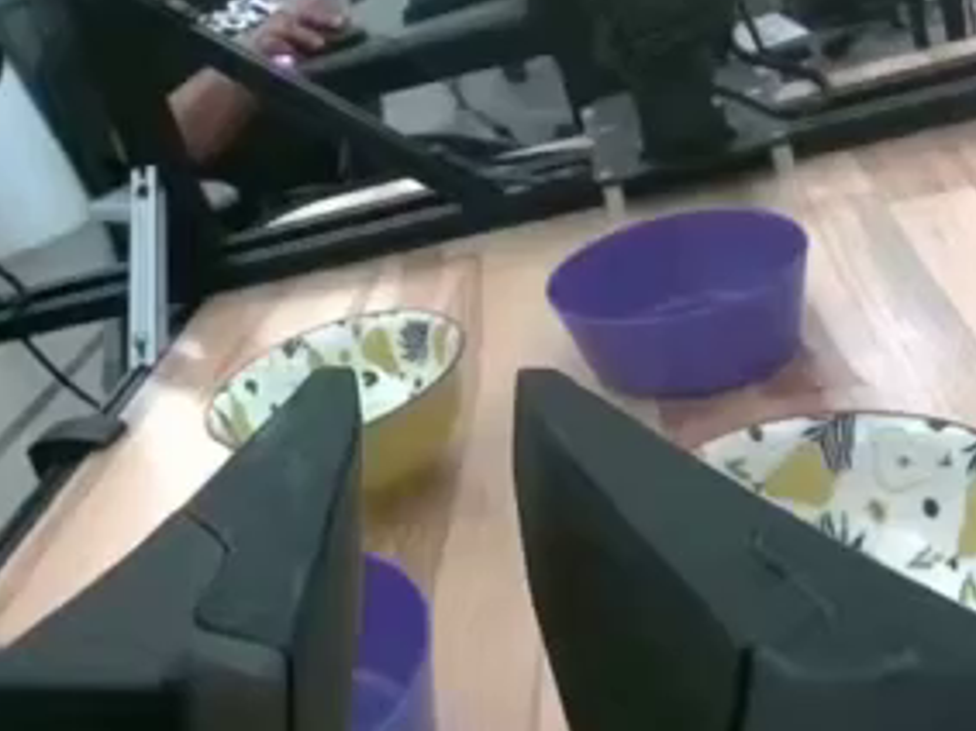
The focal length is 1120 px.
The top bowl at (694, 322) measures 11.1 centimetres across.
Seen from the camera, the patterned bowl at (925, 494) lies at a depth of 32.3 centimetres.
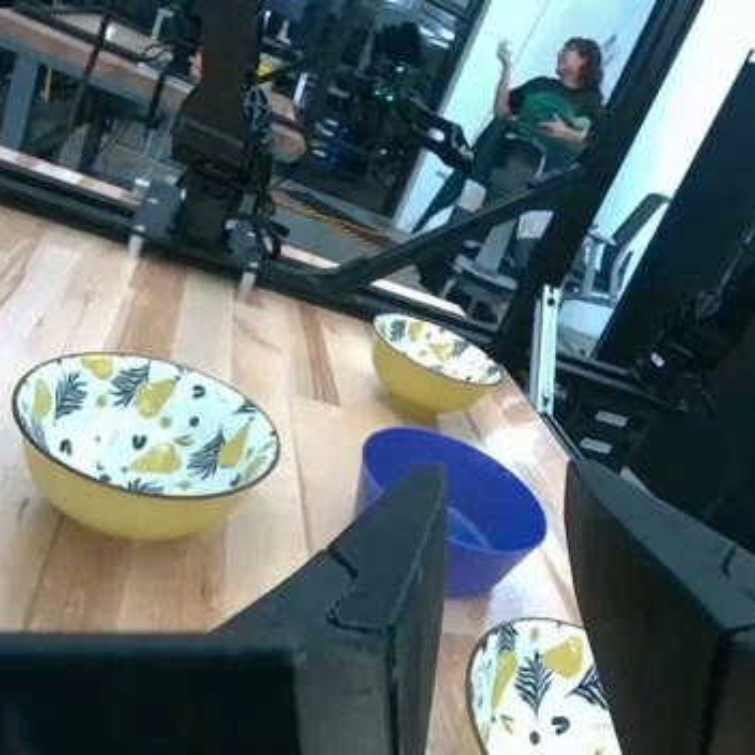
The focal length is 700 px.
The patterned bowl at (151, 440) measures 11.5 centimetres across.
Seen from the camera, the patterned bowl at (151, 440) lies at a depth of 38.5 centimetres.
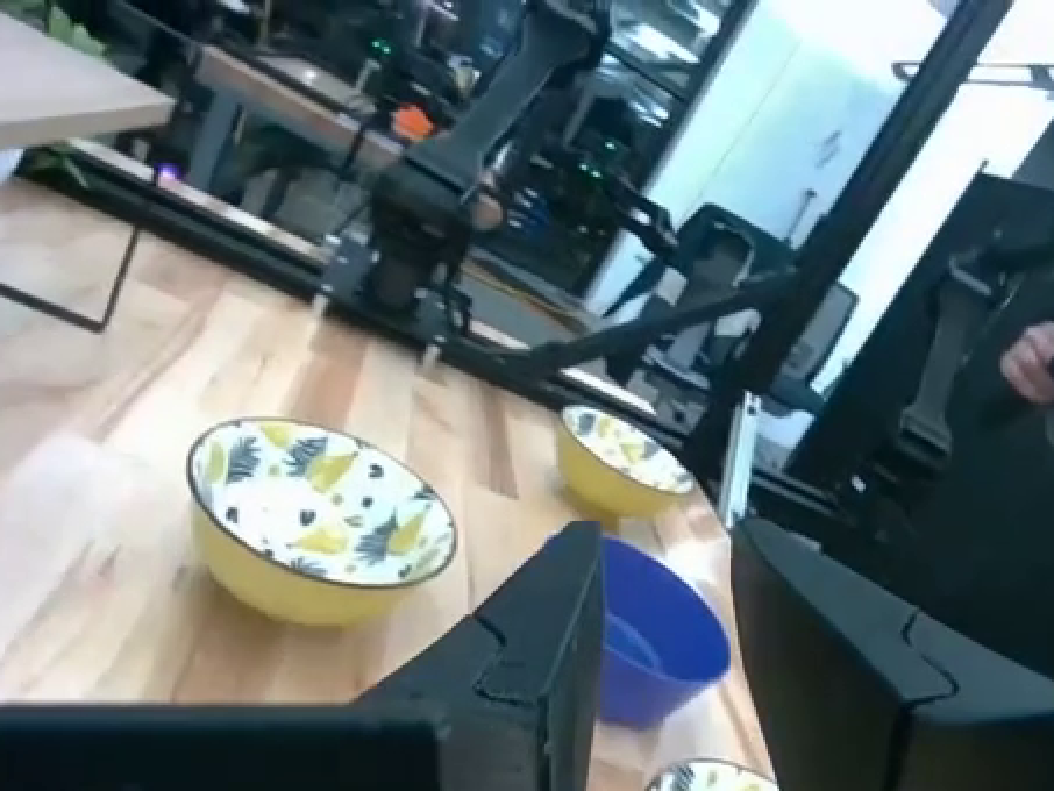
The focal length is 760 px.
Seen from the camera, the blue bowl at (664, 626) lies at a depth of 47.1 centimetres.
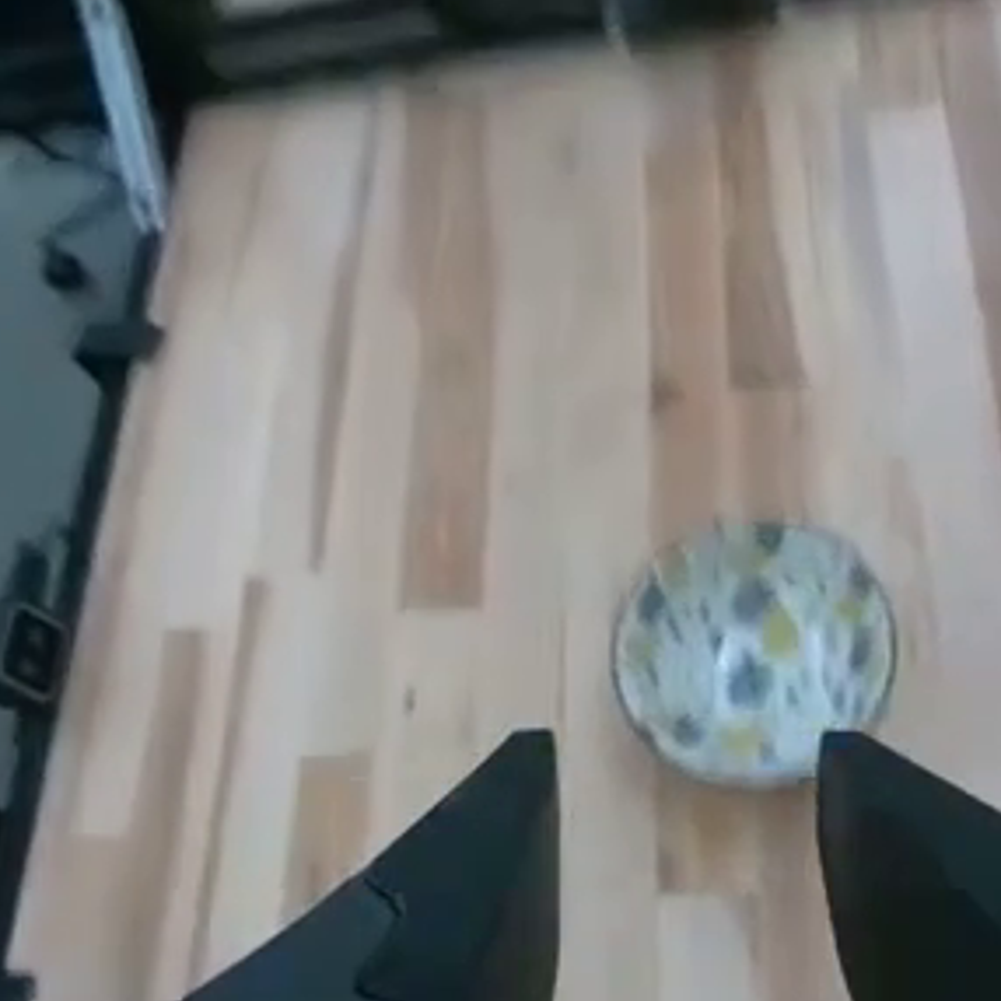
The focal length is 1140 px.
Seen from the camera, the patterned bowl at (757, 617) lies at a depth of 52.5 centimetres.
